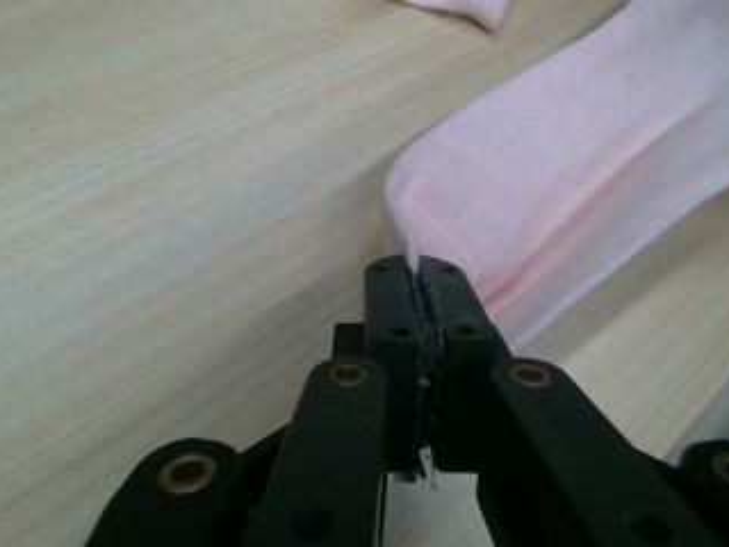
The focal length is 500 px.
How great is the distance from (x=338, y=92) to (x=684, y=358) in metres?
0.12

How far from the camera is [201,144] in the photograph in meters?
0.13

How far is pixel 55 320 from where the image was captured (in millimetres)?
107

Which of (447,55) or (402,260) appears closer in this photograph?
(402,260)

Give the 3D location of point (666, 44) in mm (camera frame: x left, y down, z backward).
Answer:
(-100, -76, -162)

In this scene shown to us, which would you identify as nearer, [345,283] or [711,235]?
[345,283]

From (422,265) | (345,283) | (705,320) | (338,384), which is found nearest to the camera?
(338,384)

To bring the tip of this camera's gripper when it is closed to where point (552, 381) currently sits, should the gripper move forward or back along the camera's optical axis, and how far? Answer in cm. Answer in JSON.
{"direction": "back", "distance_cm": 4.4}

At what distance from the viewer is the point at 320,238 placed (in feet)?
0.41

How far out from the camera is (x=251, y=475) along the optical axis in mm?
64

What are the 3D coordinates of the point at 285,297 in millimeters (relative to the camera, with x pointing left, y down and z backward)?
(19, 6, -120)

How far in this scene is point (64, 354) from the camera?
10.6 centimetres

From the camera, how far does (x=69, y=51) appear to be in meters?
0.13

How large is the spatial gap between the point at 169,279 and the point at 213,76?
5.8cm

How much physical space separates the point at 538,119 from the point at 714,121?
0.07m

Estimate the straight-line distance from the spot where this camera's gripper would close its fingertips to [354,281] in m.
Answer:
0.02

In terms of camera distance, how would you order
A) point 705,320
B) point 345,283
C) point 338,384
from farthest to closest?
point 705,320 → point 345,283 → point 338,384

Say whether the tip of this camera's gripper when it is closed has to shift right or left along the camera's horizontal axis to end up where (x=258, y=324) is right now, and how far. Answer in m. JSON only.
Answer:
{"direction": "left", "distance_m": 0.035}

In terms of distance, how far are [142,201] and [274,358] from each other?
5.0cm

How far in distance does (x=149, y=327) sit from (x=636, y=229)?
0.12 m

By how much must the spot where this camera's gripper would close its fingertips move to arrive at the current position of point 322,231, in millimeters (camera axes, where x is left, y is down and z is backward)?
(21, -18, -14)

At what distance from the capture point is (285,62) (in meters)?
0.14

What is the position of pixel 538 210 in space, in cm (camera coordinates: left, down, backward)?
(-4.5, -1.6, -12.7)

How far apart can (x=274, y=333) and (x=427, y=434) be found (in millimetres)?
48

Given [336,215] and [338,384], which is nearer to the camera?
[338,384]

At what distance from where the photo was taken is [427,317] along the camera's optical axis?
8.9 cm

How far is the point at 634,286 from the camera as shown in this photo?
14.3cm
